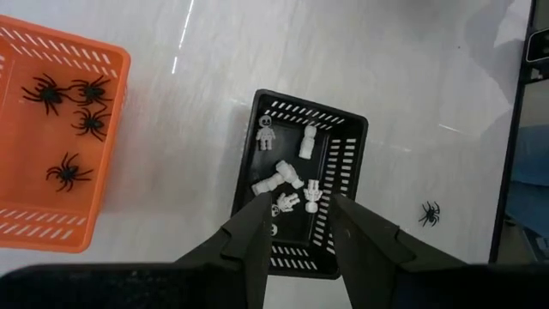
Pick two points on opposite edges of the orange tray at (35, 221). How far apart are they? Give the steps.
True size ≈ 15.4 cm
Edges: (65, 33), (65, 251)
Size in pixels = 251 - 33 = 218 px
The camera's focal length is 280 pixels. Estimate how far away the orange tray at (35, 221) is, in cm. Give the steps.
Depth = focal length × true size / size in pixels = 280 × 15.4 / 218 = 19.8 cm
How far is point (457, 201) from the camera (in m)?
0.37
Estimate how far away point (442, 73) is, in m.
0.36
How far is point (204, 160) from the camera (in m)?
0.28
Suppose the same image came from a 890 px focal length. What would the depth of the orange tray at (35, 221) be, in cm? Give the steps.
Depth = focal length × true size / size in pixels = 890 × 15.4 / 218 = 62.9 cm
